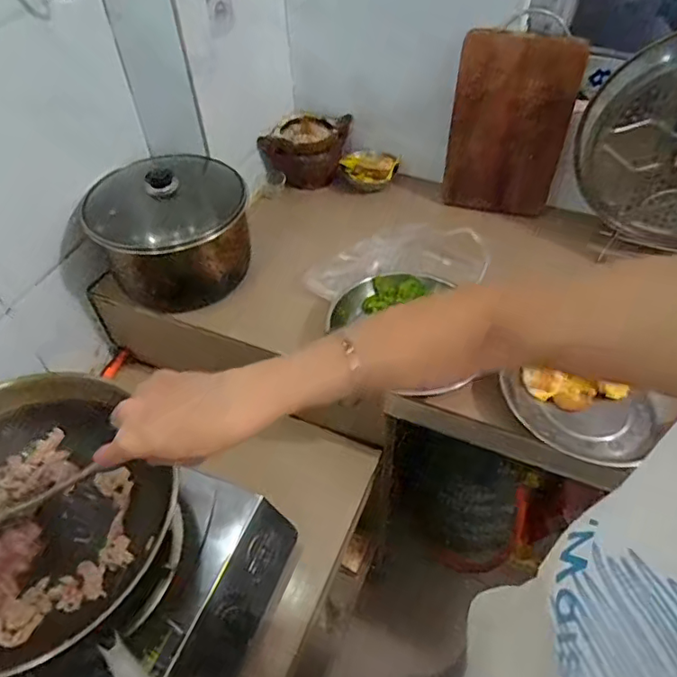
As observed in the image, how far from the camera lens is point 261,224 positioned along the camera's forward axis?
1063 mm

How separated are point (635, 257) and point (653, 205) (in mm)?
95

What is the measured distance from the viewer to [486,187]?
40.08 inches

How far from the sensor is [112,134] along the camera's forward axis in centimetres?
81.4

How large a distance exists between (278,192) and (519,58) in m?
0.458

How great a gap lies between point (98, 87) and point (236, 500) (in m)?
0.588

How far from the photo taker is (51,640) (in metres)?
0.551

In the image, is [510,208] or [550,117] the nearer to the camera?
[550,117]

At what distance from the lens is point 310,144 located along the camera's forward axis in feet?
3.245

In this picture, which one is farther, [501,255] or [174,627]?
[501,255]

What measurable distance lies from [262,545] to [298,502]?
15.4 cm

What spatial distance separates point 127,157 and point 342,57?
0.571 metres

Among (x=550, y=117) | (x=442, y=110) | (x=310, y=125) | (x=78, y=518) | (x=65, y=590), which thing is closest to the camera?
(x=65, y=590)

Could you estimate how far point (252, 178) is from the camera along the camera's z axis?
103.5cm

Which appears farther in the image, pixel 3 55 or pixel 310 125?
pixel 310 125

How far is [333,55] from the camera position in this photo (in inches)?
46.84

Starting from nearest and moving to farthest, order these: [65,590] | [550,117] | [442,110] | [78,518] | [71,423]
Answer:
1. [65,590]
2. [78,518]
3. [71,423]
4. [550,117]
5. [442,110]

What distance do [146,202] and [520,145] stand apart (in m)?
0.622

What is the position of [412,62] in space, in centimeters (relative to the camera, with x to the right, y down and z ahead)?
(15.0, -55.6, 113.4)

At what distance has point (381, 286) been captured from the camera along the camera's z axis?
0.838 metres

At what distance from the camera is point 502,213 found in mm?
1035

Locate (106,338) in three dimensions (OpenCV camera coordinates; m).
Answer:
(-0.388, 0.001, 0.942)

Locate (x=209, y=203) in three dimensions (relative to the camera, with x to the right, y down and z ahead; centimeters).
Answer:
(-20.8, -21.6, 90.6)
